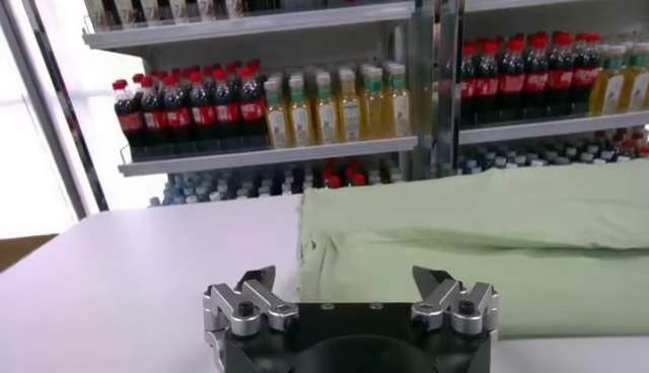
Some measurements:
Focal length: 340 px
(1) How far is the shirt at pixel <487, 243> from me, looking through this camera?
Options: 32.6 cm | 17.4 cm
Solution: 32.6 cm
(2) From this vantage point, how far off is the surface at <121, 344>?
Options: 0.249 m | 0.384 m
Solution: 0.249 m
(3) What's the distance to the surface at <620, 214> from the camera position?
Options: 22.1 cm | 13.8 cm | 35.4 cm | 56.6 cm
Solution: 35.4 cm
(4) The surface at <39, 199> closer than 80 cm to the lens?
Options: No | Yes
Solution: No
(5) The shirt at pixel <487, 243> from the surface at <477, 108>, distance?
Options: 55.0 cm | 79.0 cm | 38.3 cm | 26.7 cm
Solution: 79.0 cm
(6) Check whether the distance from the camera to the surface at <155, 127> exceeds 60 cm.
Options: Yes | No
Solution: Yes
